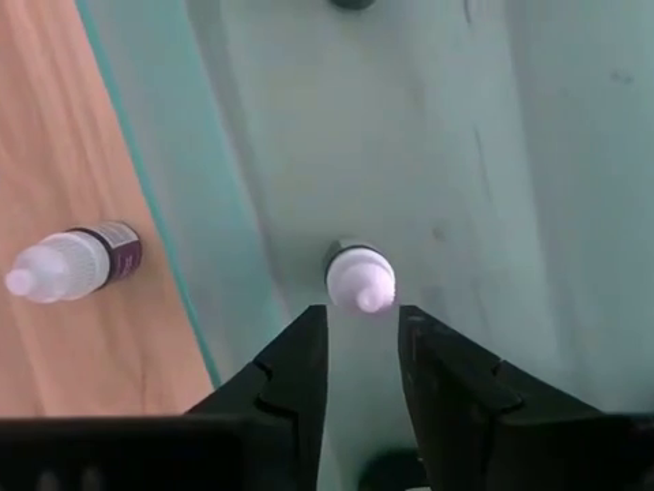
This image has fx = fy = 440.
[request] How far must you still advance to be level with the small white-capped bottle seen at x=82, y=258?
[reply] 0.8 cm
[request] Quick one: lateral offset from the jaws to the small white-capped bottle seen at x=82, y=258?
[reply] left: 7.2 cm
